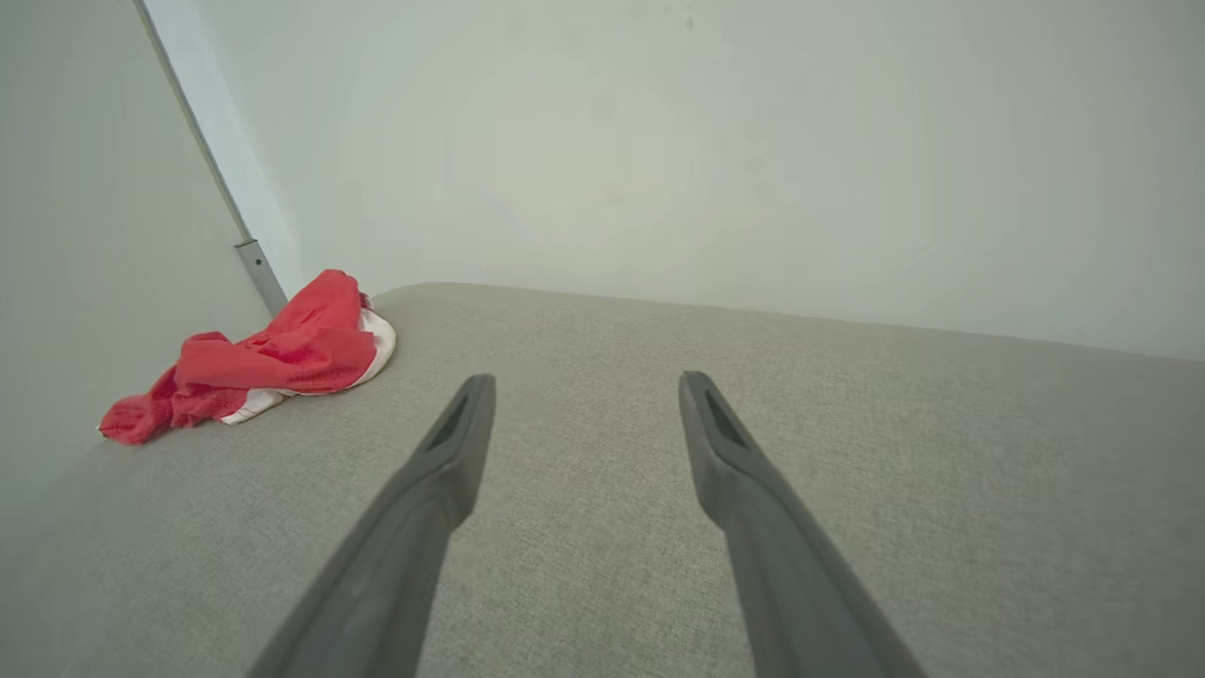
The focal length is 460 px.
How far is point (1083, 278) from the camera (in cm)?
39.8
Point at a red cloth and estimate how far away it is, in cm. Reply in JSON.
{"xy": [312, 354], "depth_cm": 35.7}
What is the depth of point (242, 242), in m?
0.935
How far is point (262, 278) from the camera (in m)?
0.968
